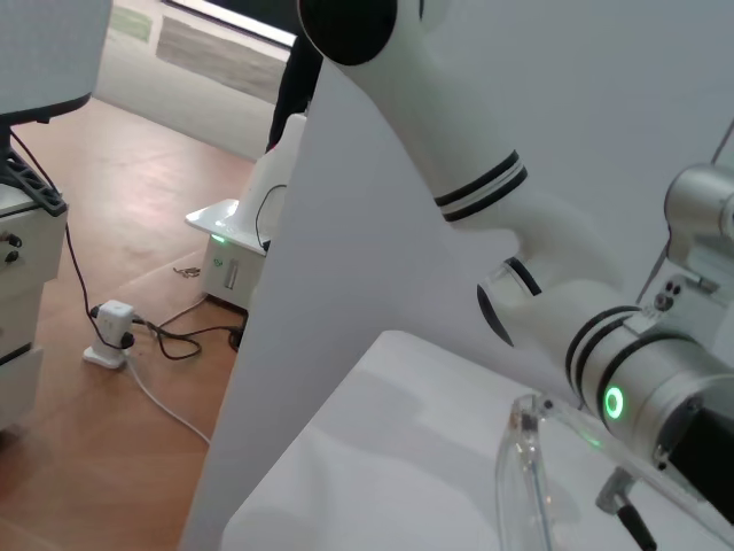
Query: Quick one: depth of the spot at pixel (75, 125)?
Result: 294 cm.
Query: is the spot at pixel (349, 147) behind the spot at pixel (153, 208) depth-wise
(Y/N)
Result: N.
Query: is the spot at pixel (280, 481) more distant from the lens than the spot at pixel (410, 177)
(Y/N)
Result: N.
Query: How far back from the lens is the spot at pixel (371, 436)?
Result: 53 cm.
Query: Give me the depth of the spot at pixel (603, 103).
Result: 63 cm.
